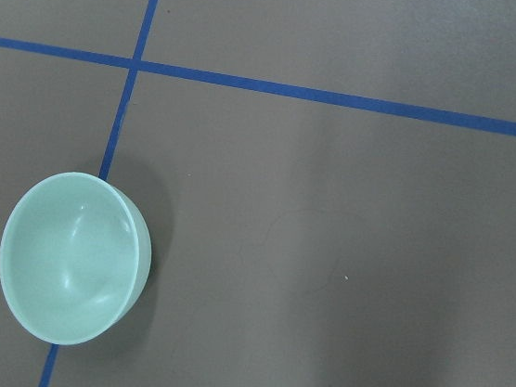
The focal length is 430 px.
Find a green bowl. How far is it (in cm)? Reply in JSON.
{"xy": [76, 251], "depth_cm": 39.5}
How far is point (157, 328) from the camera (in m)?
0.38
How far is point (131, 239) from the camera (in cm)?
38.6
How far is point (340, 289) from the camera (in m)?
0.34
